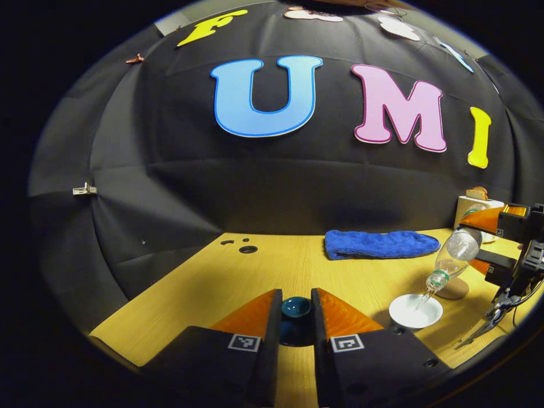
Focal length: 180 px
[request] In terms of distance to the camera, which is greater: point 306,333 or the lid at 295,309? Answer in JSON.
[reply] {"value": "lid at 295,309"}
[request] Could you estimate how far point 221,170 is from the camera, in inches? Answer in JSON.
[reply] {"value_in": 18.7}
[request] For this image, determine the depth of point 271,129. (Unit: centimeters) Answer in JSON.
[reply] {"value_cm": 40.1}
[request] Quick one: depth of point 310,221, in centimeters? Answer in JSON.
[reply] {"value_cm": 50.2}
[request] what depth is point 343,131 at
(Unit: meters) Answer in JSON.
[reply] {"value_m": 0.392}
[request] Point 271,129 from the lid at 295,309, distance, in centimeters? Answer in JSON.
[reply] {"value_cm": 41.2}
